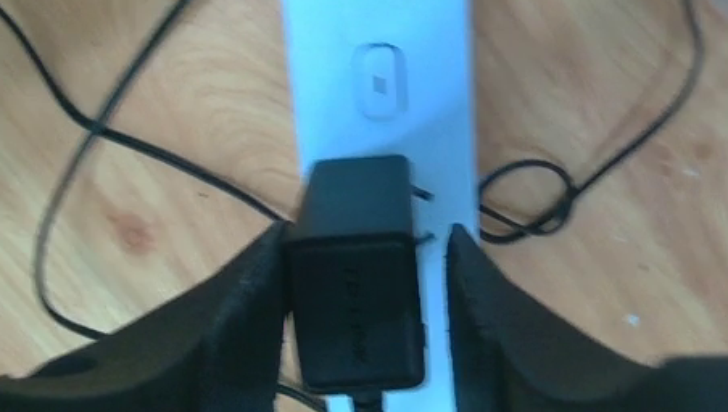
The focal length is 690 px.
Where along the depth axis is the spot at (364, 28), counting from the camera? (Unit: centimetres)
Answer: 16 cm
Please tell me whether the spot at (194, 79) or the spot at (359, 111) is farther from the camera.
Answer: The spot at (194, 79)
How far does the camera sit from the spot at (358, 221)? (Unit: centimetres)
Answer: 13 cm
I want to know how far the spot at (242, 173) is from the camera. (Unit: centimetres)
Answer: 22 cm
Depth to the spot at (524, 327), please. (Unit: centimetres)
Answer: 9 cm
Could you estimate how far the spot at (318, 248) is from the camera? (Unit: centimetres)
Answer: 13 cm
